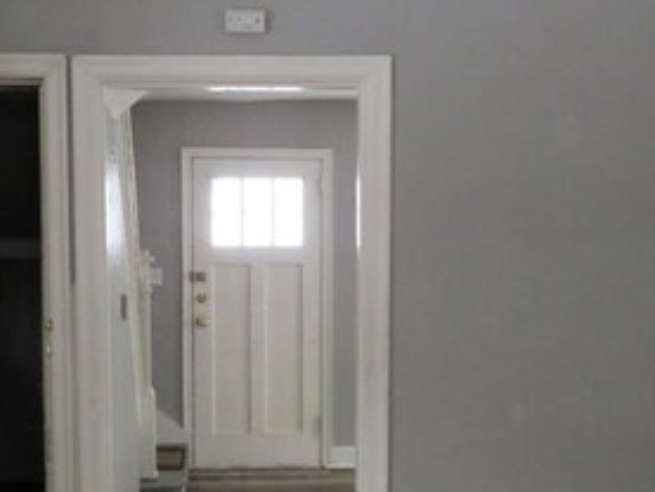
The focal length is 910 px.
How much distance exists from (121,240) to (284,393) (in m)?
2.63

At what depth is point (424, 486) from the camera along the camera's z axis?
2774 mm

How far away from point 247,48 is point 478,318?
3.49 feet

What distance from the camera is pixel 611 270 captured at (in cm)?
285

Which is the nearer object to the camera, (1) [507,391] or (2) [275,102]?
(1) [507,391]

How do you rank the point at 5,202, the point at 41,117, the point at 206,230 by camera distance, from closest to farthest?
the point at 41,117
the point at 5,202
the point at 206,230

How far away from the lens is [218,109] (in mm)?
5694

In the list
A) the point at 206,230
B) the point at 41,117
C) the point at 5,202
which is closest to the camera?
the point at 41,117

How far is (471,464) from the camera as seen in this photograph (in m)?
2.79

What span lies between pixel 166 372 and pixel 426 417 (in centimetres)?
321

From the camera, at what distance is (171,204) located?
5671 mm

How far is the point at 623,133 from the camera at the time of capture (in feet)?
9.38

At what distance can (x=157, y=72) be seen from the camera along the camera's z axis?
267 cm

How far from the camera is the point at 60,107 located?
2627mm

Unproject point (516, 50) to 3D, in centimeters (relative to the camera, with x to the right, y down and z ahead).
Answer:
(57, -58, 283)

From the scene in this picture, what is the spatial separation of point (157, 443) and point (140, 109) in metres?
2.03

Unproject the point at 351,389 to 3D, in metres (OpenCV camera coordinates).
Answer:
(0.15, 0.93, 5.86)

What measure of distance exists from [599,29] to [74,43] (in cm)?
157

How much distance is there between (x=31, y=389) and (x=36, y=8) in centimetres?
155

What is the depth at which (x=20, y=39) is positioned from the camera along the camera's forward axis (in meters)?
2.63

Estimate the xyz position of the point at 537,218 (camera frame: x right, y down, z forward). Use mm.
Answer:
(639, -79, 2829)

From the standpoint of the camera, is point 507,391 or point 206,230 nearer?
point 507,391

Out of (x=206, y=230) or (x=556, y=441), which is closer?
(x=556, y=441)
